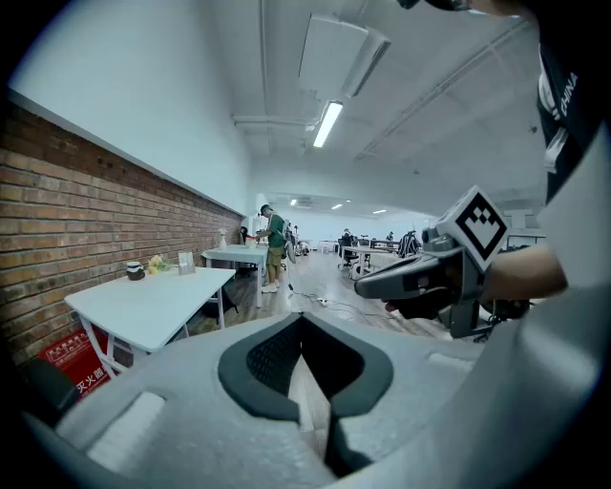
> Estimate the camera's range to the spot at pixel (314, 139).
248 centimetres
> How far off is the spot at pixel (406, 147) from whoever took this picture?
281 centimetres
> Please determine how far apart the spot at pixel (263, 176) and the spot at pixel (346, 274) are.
344 centimetres
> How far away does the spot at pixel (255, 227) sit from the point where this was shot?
377 centimetres
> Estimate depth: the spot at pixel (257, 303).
185 centimetres
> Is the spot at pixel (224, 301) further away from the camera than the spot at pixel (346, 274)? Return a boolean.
false
